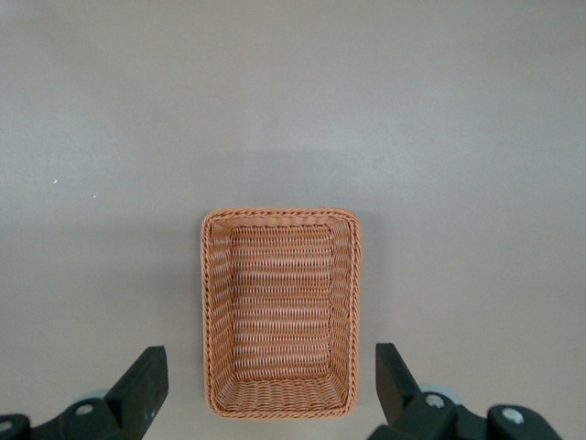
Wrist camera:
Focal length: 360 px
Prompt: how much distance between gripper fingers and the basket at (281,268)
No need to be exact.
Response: The basket at (281,268) lies roughly 43 cm from the fingertips.

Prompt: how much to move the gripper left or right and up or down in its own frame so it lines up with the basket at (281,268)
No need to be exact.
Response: The in-plane displacement from the gripper axis to the basket at (281,268) amounts to 1 cm left and 7 cm down.

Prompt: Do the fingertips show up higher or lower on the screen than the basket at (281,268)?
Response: The fingertips are lower in the frame.

